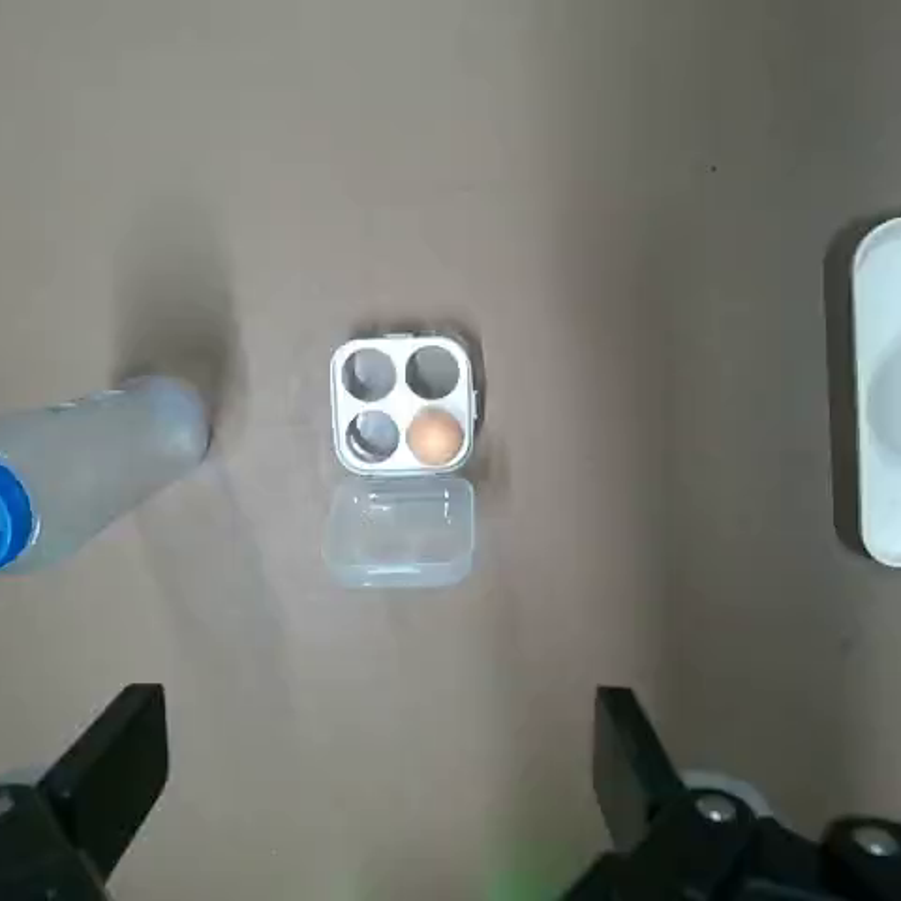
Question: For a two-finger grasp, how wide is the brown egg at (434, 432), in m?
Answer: 0.040 metres

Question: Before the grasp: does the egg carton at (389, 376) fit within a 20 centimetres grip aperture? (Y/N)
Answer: Y

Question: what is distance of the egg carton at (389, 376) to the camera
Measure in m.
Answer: 0.553 metres

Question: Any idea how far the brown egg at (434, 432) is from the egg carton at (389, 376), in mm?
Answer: 58 millimetres

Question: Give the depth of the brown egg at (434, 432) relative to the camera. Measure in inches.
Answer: 21.0 inches

